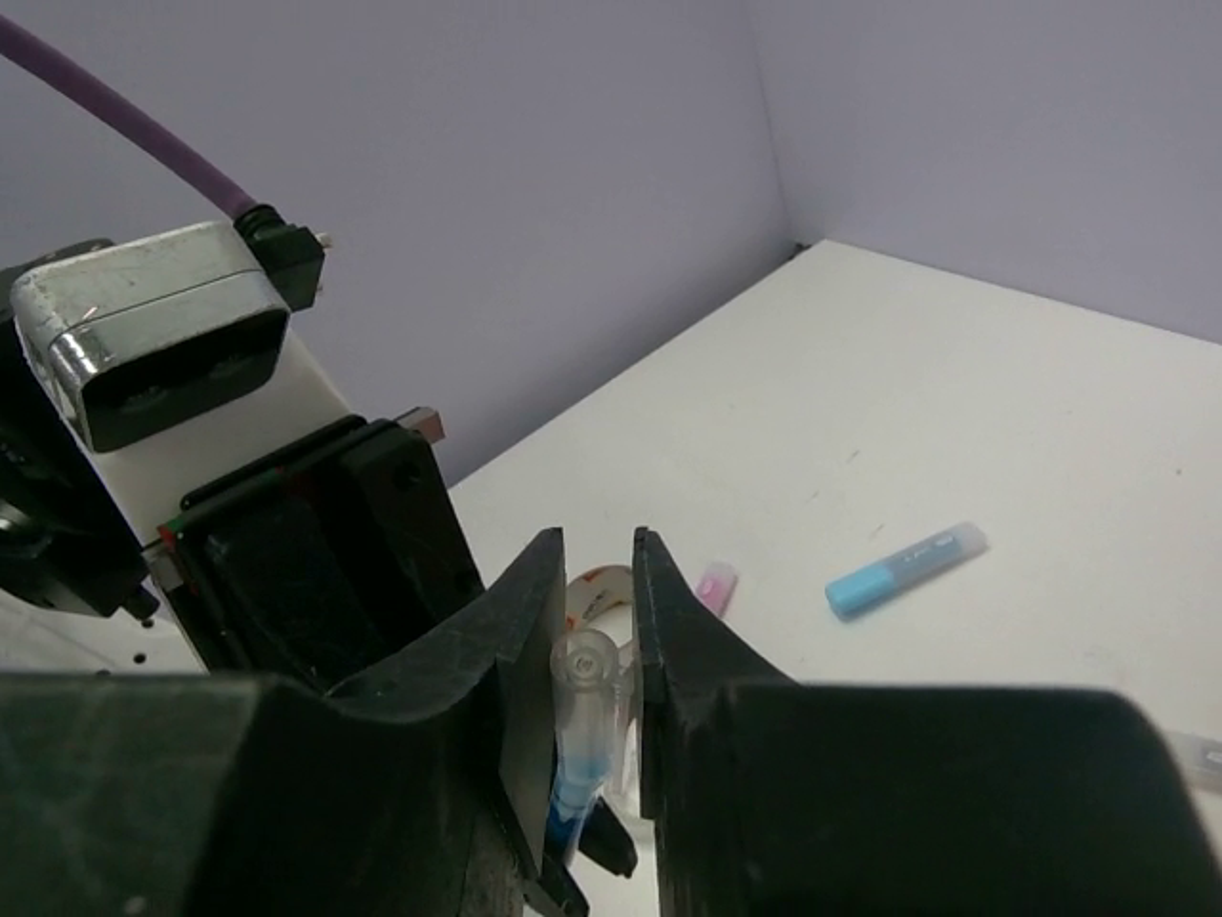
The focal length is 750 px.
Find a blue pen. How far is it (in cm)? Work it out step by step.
Position in the image: (854, 593)
Opposite edges: (830, 606), (980, 531)
Size in pixels = √((980 - 830)² + (606 - 531)²) = 168 px
Actual size ≈ 12.1 cm
Depth = focal length · actual size / size in pixels = 750 · 12.1 / 168 = 54.0 cm
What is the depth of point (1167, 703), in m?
0.413
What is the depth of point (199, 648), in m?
0.184
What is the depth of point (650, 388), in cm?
80.4
